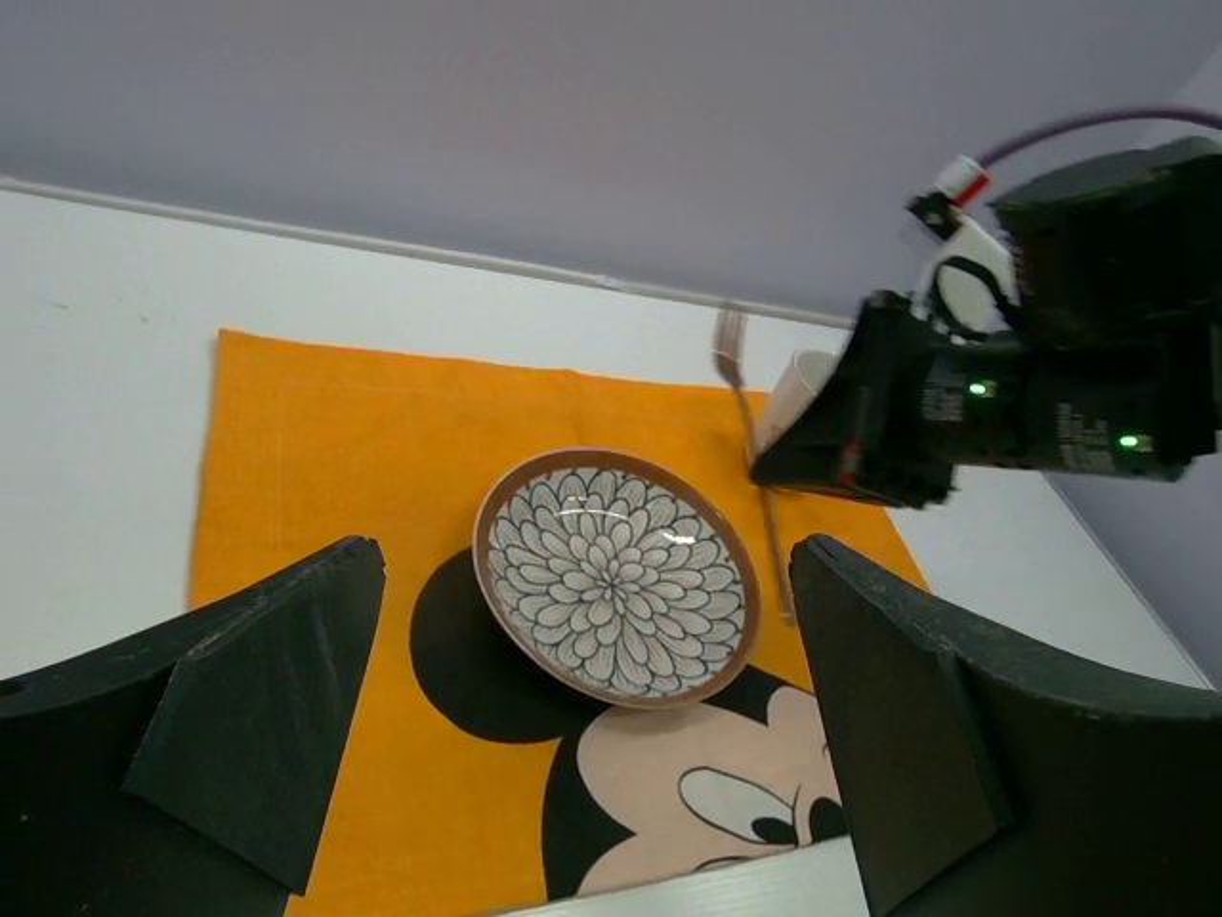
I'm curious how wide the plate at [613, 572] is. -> 0.203 m
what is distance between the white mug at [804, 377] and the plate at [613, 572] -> 0.245 m
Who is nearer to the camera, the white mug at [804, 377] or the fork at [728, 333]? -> the white mug
